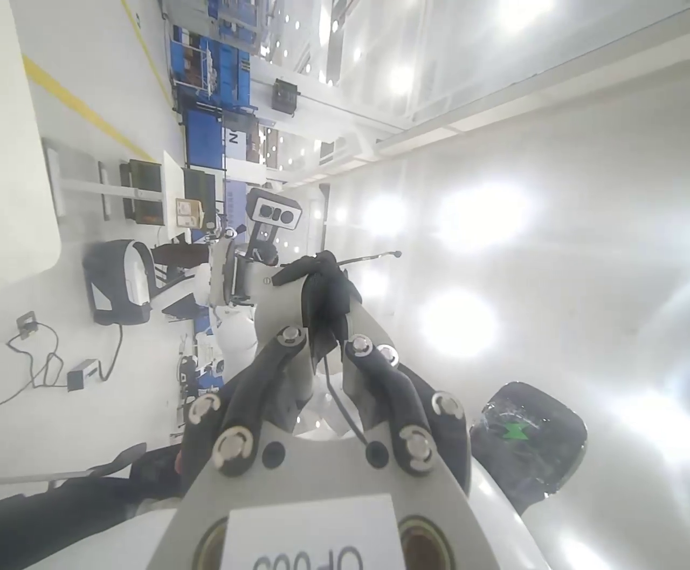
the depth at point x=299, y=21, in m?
4.8
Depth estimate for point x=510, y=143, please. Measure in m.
3.9
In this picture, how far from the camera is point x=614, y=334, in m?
3.1
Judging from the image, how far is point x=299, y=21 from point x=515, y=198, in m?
5.3
